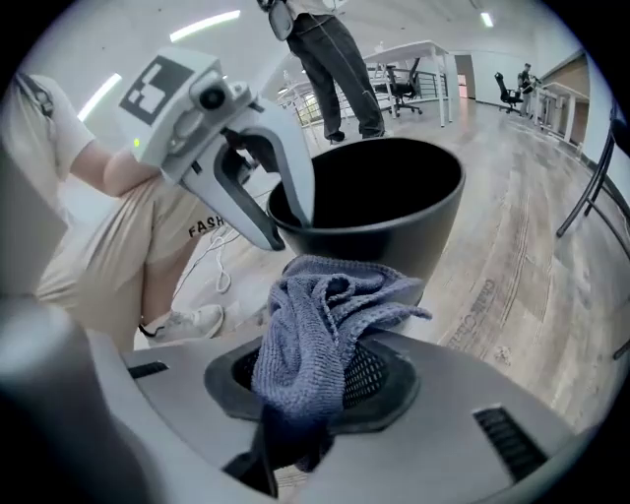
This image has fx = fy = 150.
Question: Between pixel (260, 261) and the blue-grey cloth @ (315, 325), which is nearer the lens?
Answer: The blue-grey cloth @ (315, 325).

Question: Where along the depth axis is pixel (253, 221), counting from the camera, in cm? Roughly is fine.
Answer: 10 centimeters.

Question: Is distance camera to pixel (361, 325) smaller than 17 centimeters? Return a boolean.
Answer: True

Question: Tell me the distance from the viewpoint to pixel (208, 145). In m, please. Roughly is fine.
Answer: 0.09 meters.

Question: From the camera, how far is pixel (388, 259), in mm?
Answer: 102 millimeters.

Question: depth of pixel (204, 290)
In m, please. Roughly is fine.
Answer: 0.54 meters.

